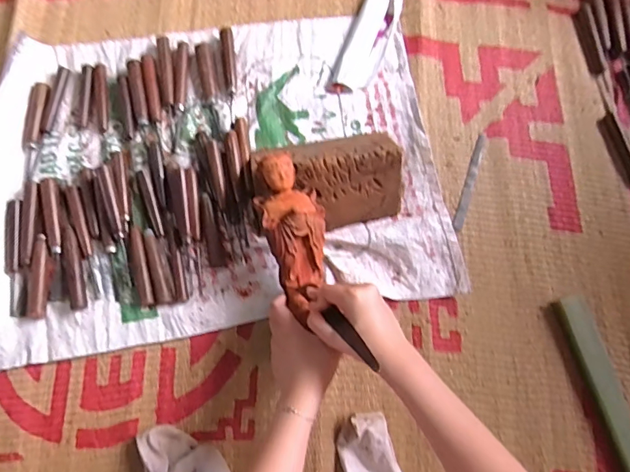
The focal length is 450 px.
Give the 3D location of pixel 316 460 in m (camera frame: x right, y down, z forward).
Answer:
(0.002, 0.291, 0.584)

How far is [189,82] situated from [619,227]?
2.249 feet

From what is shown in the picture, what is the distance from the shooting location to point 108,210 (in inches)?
24.46

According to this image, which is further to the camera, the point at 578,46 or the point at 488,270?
the point at 578,46

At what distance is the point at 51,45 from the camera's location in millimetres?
692

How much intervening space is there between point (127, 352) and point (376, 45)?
0.596 metres

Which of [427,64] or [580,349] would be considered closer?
[580,349]

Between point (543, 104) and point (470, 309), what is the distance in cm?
34.9

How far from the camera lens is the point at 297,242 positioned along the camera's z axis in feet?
1.846

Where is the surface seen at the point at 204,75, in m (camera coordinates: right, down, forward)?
(-0.174, -0.251, 0.695)

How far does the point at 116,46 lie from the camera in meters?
0.704

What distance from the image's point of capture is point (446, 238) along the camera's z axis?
25.66 inches

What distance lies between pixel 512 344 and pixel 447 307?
0.101m

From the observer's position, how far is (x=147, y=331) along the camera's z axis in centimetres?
61.0

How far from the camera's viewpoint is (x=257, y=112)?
69.4 centimetres

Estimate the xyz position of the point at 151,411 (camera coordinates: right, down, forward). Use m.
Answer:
(-0.218, 0.234, 0.588)

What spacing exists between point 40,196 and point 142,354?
27.4cm

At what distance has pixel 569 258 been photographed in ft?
2.216

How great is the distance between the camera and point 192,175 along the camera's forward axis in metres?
0.653

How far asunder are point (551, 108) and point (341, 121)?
33.3 centimetres
